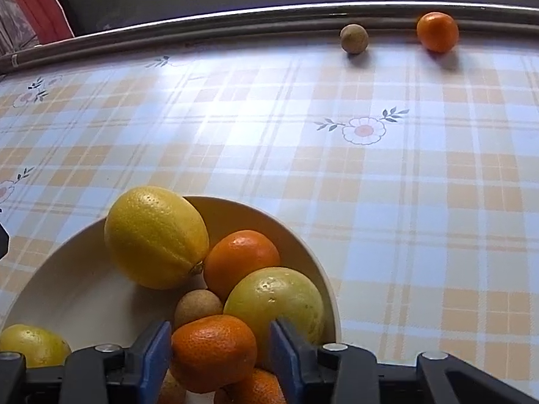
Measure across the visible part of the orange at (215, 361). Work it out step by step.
Real size ≈ 2.2 cm
Endpoints: (199, 319), (225, 385)
Apparent size = √((225 − 199)² + (385 − 319)²) = 71 px
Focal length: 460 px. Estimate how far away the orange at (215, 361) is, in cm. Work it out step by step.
Distance from the camera = focal length × real size ÷ apparent size = 460 × 2.2 ÷ 71 = 14.3 cm
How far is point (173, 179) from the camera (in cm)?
33.7
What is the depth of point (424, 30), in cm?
33.9
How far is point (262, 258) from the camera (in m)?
0.228
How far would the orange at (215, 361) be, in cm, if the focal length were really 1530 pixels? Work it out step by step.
Distance from the camera = focal length × real size ÷ apparent size = 1530 × 2.2 ÷ 71 = 47.4 cm
